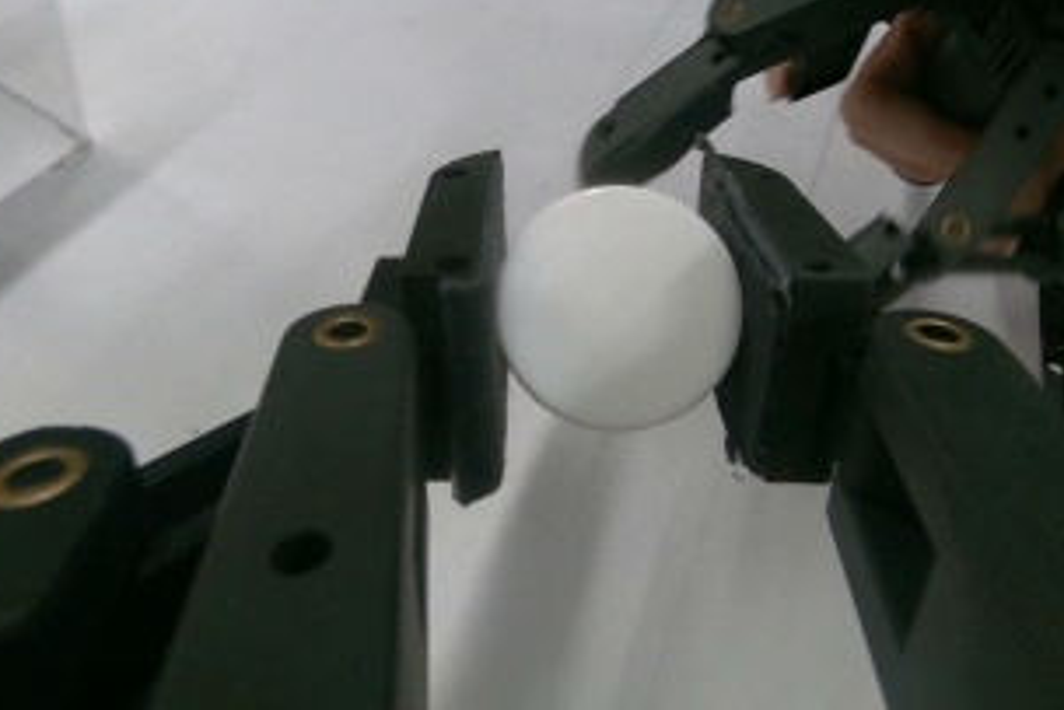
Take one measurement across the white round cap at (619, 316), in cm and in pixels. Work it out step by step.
Actual span: about 3.1 cm
Edge pixels: (619, 187), (619, 428)
Apparent span = 428 - 187 = 241 px
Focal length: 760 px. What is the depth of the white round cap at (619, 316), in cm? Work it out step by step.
Depth = focal length * actual span / apparent span = 760 * 3.1 / 241 = 9.8 cm
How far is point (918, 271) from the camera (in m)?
0.15
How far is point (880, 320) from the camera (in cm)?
8.2
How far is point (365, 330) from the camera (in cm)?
8.1
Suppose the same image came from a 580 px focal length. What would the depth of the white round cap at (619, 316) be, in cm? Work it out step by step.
Depth = focal length * actual span / apparent span = 580 * 3.1 / 241 = 7.5 cm
